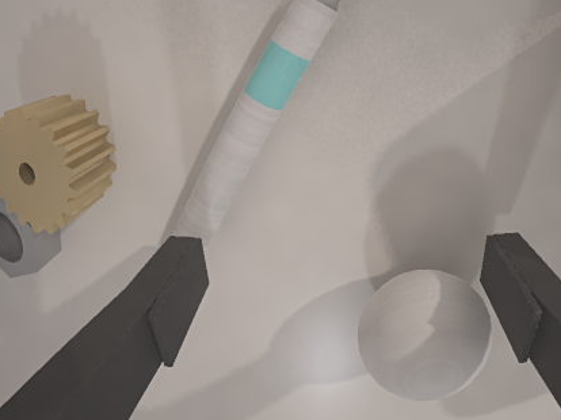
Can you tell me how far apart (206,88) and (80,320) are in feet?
0.385

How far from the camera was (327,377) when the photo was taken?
15.7 cm

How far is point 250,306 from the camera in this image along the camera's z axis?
0.483ft

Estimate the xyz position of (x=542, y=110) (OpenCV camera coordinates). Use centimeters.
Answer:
(7.5, -2.7, 10.3)

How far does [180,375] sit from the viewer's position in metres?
0.171

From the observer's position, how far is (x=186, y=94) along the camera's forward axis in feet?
0.391

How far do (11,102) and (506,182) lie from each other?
170 mm

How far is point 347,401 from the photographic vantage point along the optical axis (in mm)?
162

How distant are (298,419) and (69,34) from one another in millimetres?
171

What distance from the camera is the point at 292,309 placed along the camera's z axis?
145 mm

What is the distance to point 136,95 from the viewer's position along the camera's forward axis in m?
0.122

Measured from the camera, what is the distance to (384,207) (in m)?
0.124

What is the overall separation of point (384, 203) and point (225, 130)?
5.1 cm

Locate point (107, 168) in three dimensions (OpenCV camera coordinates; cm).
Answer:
(-5.6, -1.2, 12.9)

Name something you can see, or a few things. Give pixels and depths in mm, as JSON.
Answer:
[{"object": "marker", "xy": [263, 102], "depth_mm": 105}, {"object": "ball", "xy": [424, 335], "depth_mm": 99}, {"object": "gear", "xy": [53, 161], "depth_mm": 109}, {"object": "nut", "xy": [7, 239], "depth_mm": 147}]
